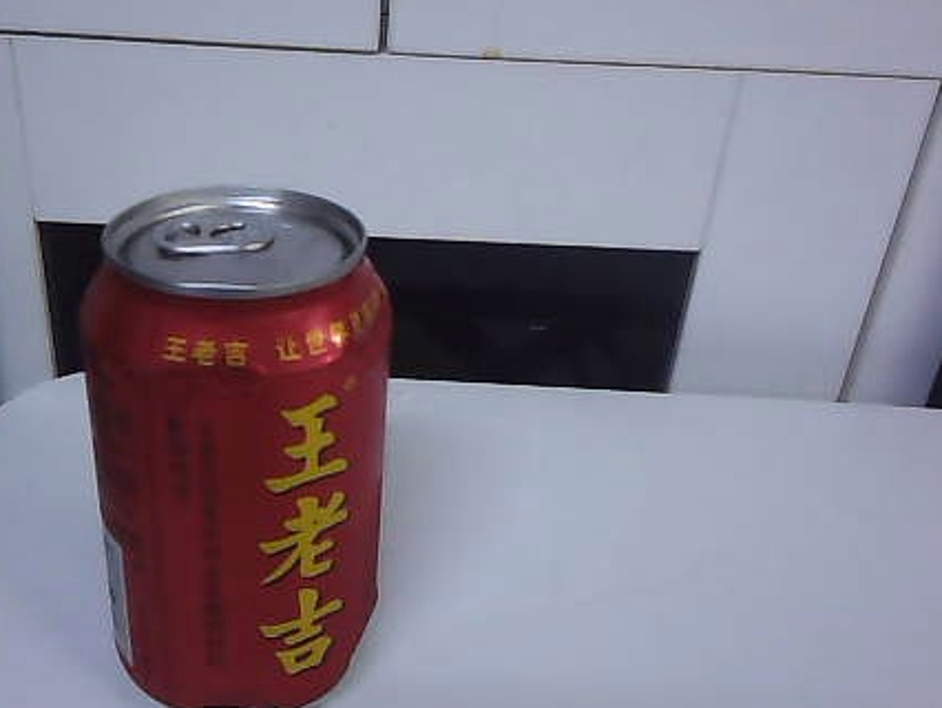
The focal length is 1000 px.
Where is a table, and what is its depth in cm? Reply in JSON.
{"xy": [673, 594], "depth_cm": 28.1}
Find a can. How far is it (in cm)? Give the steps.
Pixel: (239, 459)
Edge pixels: (93, 450), (383, 450)
Size in the image = 383 − 93 = 290 px
Real size ≈ 6.0 cm
Distance from the camera = focal length × real size / size in the image = 1000 × 6.0 / 290 = 20.7 cm
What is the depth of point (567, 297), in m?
0.40
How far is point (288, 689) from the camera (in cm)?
22.9
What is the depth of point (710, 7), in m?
0.34
